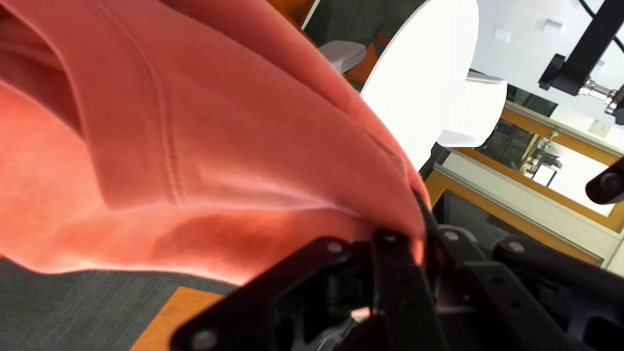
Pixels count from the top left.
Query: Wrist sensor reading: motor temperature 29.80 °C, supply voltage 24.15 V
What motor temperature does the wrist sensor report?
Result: 29.80 °C
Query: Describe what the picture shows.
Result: A tilted indoor view shows coral-coloured fabric filling much of the frame beside a black gripper, with white furniture, a grey floor and wood-framed windows behind.
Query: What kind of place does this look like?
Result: An indoor office or lab
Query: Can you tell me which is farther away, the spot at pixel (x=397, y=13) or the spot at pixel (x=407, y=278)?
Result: the spot at pixel (x=397, y=13)
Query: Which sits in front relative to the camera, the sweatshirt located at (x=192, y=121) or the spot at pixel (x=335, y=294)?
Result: the spot at pixel (x=335, y=294)
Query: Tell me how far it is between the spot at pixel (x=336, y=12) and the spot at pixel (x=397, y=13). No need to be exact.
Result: 58 cm
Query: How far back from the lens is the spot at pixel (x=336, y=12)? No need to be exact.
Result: 191 cm
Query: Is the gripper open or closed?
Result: Closed on the coral fabric
